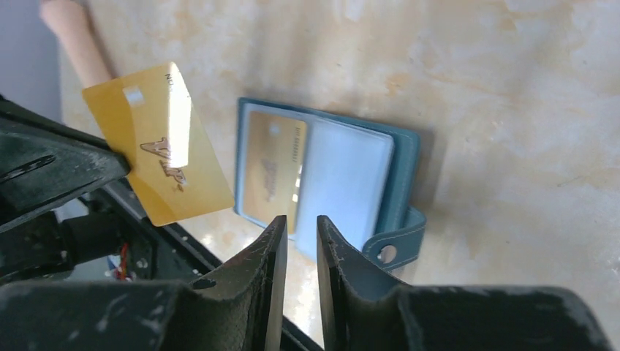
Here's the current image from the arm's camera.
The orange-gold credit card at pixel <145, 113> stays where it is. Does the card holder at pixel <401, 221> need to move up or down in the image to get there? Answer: Up
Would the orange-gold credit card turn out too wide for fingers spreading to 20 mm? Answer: Yes
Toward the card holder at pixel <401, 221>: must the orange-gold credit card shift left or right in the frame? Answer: Right
